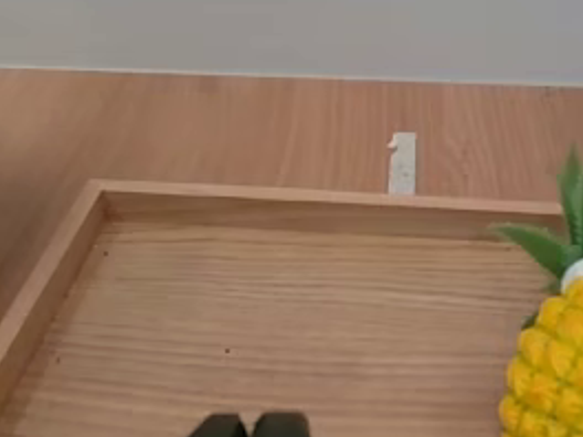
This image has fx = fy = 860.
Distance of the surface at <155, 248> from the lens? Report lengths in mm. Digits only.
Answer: 351
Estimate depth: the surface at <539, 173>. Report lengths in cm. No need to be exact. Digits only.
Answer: 40
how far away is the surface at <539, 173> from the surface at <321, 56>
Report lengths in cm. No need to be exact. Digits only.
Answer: 15
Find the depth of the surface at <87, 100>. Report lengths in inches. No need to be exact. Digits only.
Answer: 19
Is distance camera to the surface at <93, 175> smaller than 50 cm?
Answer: Yep.
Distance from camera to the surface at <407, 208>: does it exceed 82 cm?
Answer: Nope.
